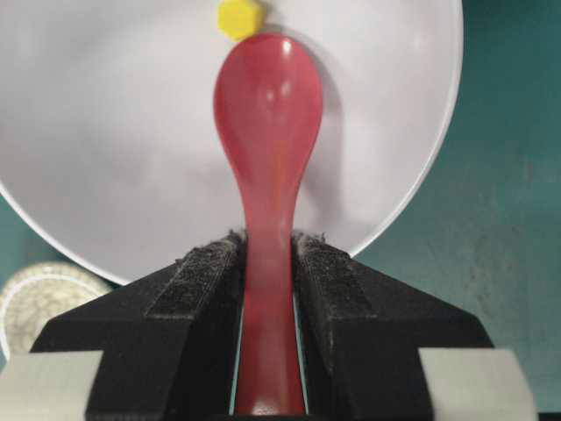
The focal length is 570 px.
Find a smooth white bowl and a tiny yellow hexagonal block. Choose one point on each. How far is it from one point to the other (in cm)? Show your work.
Smooth white bowl: pixel (105, 157), depth: about 19.8 cm
Tiny yellow hexagonal block: pixel (239, 17), depth: about 19.4 cm
Offset in the image plane: about 6.6 cm
Depth offset = 19.8 - 19.4 = 0.4 cm
Total distance = sqrt(offset in the image plane^2 + depth offset^2) = sqrt(6.6^2 + 0.4^2) = 6.6 cm
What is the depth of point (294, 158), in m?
0.18
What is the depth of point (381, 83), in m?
0.18
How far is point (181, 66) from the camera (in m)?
0.21
